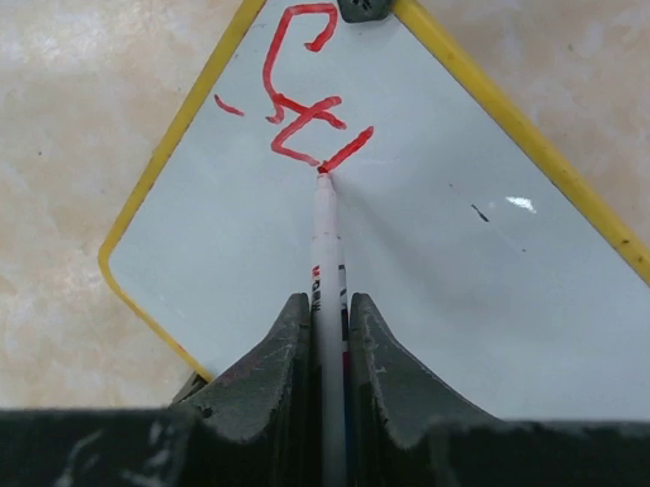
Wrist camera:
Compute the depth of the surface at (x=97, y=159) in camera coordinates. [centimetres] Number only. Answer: 30.3
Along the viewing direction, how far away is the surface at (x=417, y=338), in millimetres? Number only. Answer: 210
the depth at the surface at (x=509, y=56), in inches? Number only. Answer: 13.0
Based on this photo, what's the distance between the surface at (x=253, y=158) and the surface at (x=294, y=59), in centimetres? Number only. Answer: 4.2
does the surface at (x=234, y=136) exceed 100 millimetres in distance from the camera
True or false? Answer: true
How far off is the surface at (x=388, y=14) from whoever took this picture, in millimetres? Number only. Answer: 143
